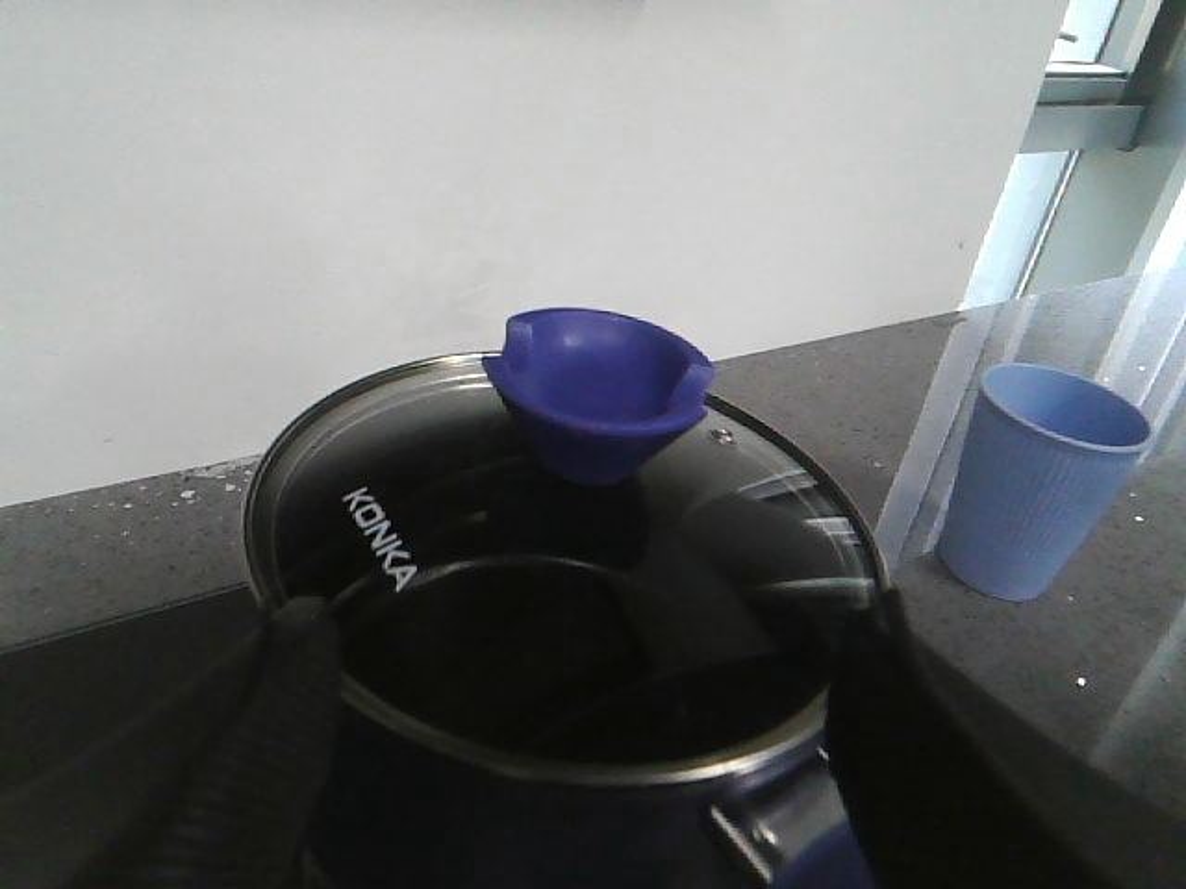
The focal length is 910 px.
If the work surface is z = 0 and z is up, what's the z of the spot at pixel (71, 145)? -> 166 millimetres
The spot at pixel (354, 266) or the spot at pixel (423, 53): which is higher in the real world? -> the spot at pixel (423, 53)
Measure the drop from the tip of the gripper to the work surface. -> 216 millimetres
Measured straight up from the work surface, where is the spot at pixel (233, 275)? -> 107 millimetres
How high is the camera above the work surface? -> 305 millimetres
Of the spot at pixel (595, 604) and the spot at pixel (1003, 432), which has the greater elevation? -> the spot at pixel (595, 604)
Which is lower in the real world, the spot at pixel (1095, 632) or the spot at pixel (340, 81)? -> the spot at pixel (1095, 632)
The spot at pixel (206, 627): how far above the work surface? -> 0 millimetres
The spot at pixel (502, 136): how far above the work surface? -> 168 millimetres
